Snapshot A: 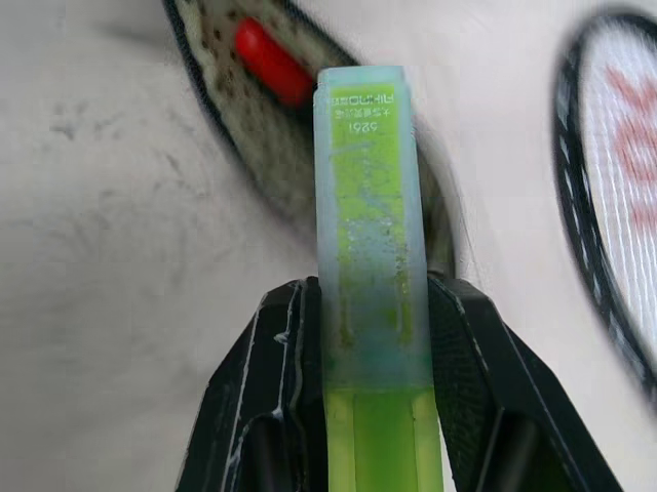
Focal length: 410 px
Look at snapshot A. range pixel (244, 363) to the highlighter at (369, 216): 4.3 cm
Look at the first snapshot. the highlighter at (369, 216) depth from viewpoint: 9.1 cm
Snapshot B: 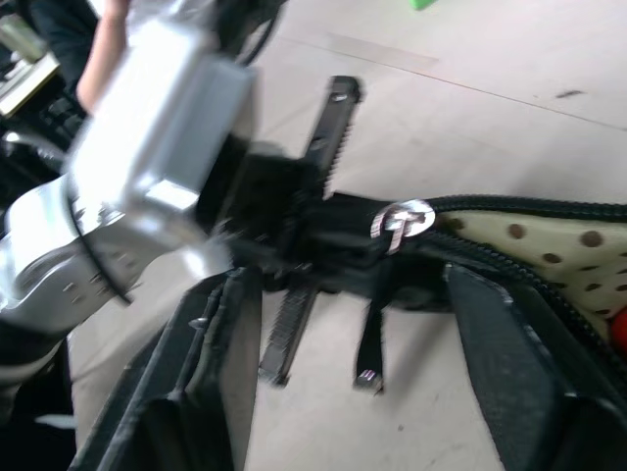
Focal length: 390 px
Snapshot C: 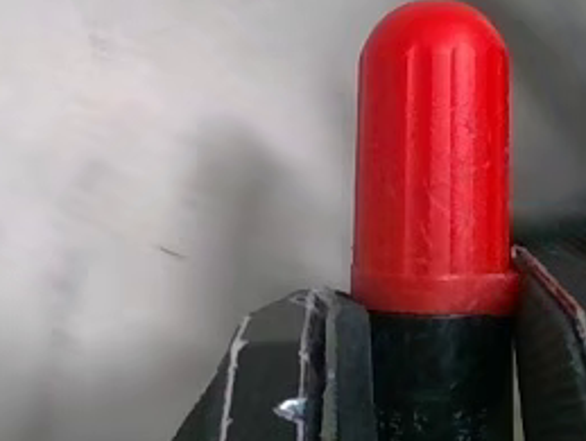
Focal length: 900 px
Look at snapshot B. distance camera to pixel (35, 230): 18.5 cm
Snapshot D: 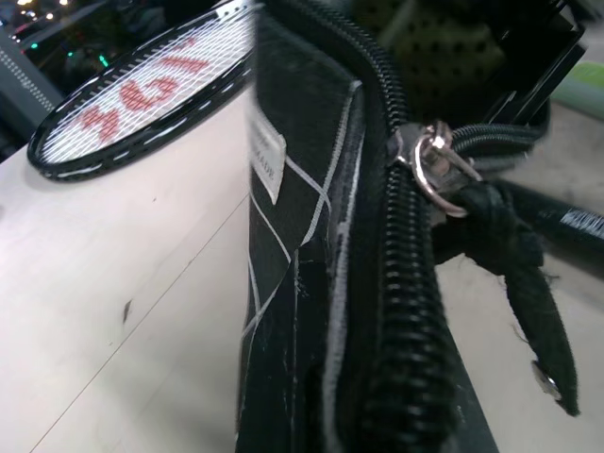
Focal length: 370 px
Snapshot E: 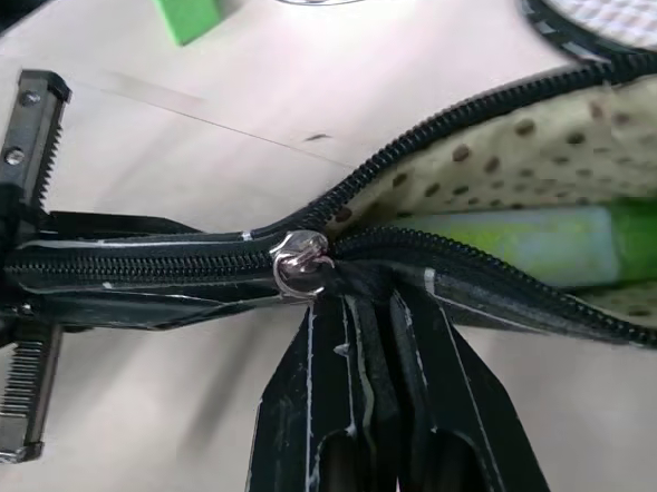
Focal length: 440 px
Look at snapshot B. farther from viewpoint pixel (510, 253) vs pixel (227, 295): pixel (510, 253)
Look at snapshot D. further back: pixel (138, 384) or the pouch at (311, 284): pixel (138, 384)
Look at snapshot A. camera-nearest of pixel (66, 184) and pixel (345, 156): pixel (345, 156)
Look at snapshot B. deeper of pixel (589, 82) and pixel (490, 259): pixel (589, 82)
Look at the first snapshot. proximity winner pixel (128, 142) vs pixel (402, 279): pixel (402, 279)
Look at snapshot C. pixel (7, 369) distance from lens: 10.8 cm
